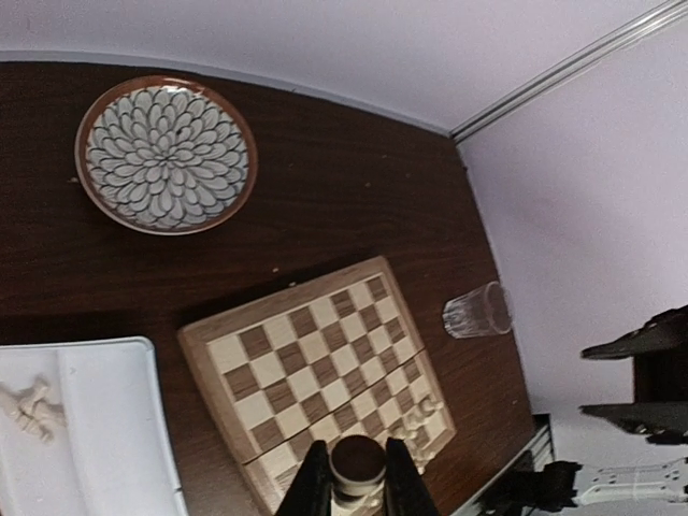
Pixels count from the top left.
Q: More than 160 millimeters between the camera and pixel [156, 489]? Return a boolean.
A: True
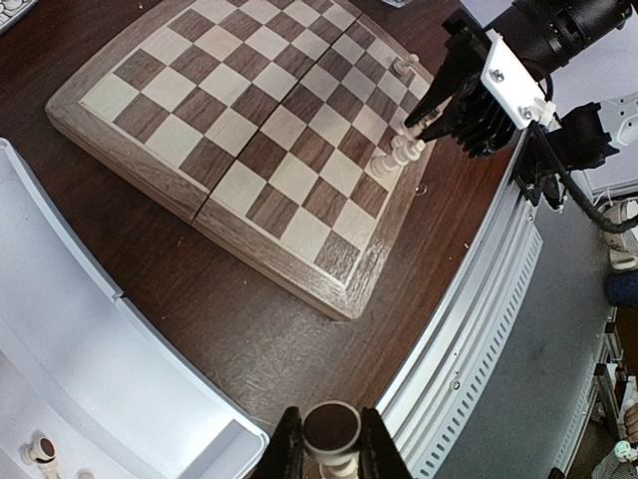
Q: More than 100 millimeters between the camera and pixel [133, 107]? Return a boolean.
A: True
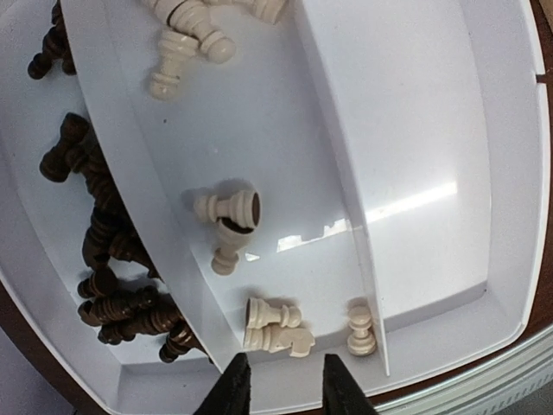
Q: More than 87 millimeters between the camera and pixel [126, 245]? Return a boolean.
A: True
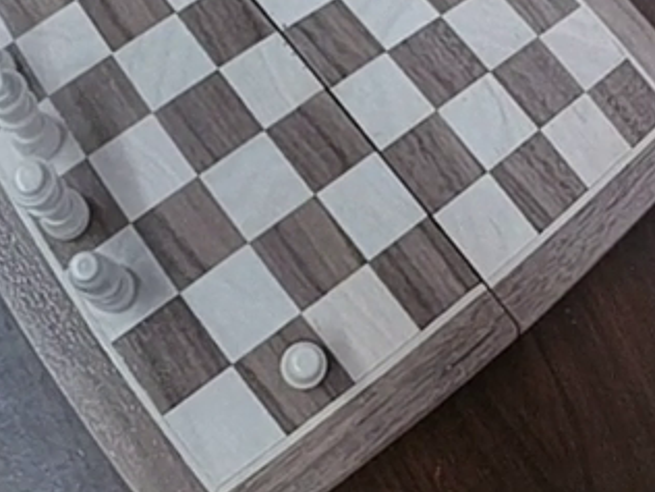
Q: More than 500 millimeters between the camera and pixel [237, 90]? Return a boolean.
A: False
